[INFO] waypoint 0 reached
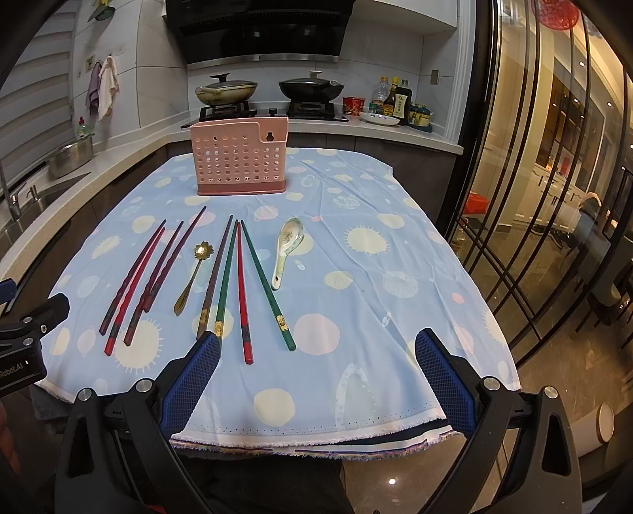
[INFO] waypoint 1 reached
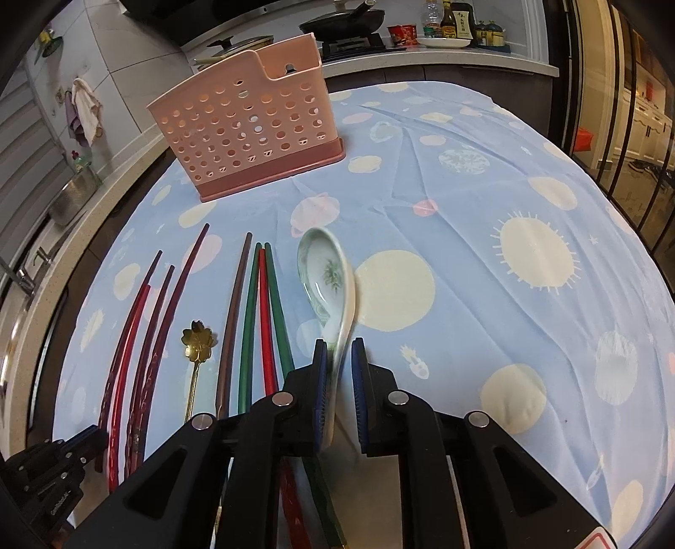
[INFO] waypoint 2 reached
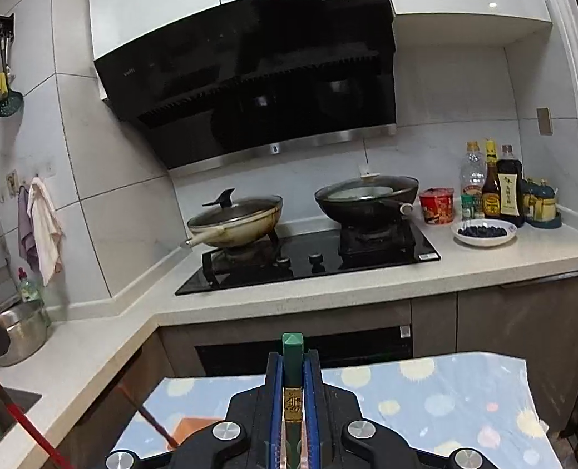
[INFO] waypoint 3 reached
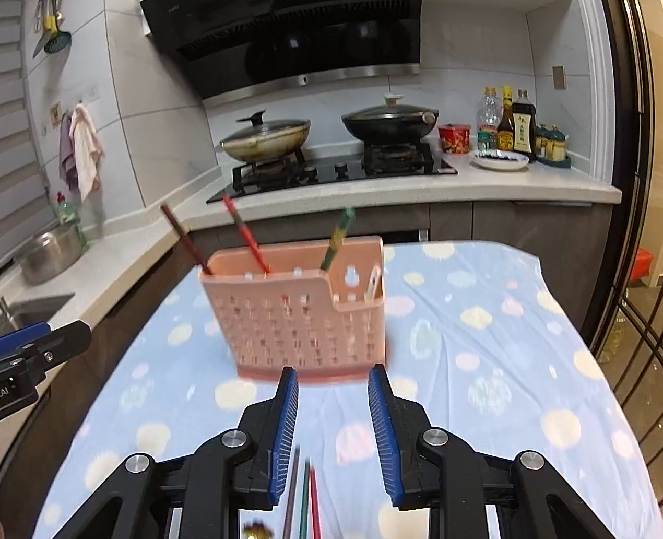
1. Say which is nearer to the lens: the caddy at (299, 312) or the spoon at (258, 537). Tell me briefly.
It looks like the spoon is nearer.
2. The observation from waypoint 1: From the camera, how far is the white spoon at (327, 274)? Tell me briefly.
I'd say 6.4in.
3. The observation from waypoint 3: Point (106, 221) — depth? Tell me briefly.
Roughly 35.4in.
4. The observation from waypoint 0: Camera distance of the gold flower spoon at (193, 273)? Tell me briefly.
Somewhere near 11.3in.
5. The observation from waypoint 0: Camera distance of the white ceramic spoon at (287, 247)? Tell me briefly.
13.2in from the camera.
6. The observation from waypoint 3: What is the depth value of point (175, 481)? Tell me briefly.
2.4in.
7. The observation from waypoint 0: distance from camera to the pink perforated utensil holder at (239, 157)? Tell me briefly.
The camera is 16.1in from the pink perforated utensil holder at (239, 157).
